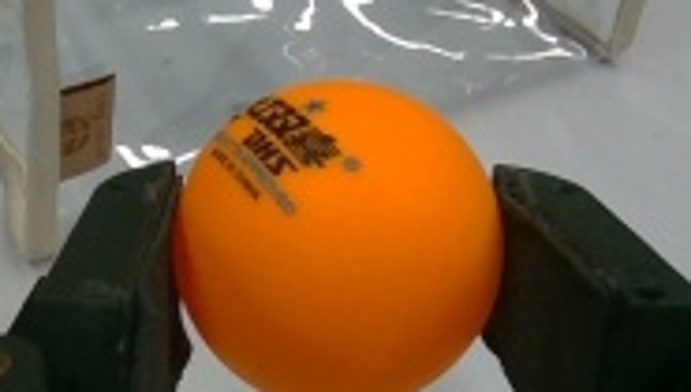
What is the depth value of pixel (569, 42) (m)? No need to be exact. Seen from the camera, pixel (569, 42) lies at a depth of 0.35 m.
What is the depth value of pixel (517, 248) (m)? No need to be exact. Seen from the camera, pixel (517, 248) lies at a depth of 0.08 m.
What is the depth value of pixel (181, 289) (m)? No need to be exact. Seen from the camera, pixel (181, 289) lies at a depth of 0.08 m.
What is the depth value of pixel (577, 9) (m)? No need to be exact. Seen from the camera, pixel (577, 9) lies at a depth of 0.35 m.
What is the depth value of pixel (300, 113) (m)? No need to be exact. Seen from the camera, pixel (300, 113) lies at a depth of 0.08 m.
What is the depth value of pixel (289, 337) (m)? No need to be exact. Seen from the camera, pixel (289, 337) lies at a depth of 0.07 m.
